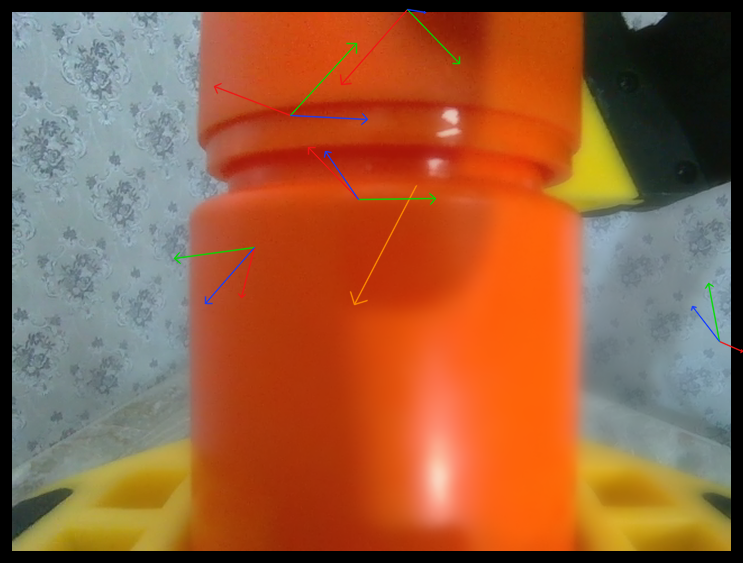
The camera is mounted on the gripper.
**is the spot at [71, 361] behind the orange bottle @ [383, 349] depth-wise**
Yep

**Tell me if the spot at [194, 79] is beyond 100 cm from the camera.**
Nope

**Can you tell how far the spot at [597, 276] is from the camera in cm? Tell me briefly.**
The depth is 61.5 cm.

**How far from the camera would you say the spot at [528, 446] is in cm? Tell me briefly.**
Looks like 5.3 cm.

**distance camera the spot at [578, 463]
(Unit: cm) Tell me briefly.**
About 6.9 cm from the camera.

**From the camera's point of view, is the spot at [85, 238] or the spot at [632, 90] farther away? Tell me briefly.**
The spot at [85, 238] lies farther out.

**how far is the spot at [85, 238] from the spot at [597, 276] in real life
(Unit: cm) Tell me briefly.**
My estimate is 63.0 cm.

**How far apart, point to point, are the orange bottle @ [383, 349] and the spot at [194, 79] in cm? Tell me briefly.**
About 55.0 cm.

